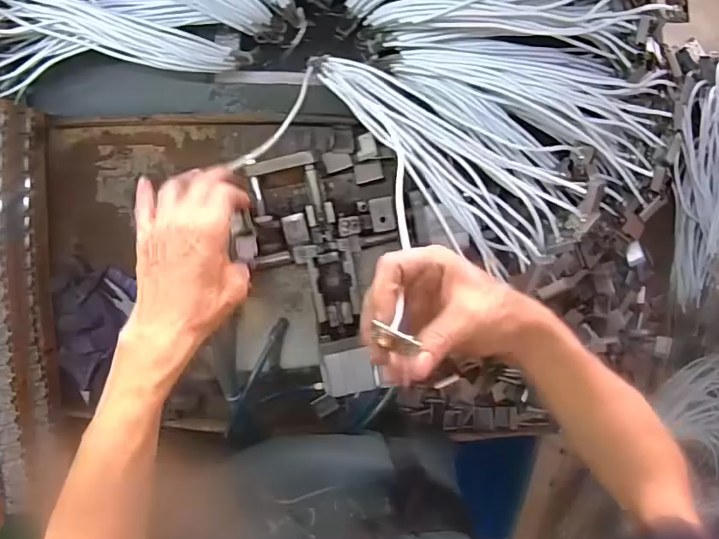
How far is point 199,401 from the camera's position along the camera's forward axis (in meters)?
0.634

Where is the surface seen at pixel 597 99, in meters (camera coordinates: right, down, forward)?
(0.271, -0.183, 0.524)

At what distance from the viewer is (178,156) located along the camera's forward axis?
1.977 ft

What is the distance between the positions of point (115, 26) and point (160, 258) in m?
0.299

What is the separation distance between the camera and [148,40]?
491mm

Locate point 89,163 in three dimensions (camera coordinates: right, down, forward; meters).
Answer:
(-0.331, -0.135, 0.587)

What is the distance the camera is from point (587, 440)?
1.274 feet

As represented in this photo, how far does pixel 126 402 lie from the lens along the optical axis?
0.325 metres

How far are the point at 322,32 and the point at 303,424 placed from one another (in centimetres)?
50.3

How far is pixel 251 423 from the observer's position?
1.910 ft

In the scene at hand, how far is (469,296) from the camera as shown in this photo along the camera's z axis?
350mm

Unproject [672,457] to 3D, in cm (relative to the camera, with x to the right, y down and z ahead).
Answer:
(26.8, 14.8, 36.3)

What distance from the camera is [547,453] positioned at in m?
0.811

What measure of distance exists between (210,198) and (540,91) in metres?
0.366

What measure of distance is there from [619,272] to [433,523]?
43.1 centimetres

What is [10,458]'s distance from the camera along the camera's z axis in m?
0.479

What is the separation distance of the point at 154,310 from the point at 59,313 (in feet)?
1.057
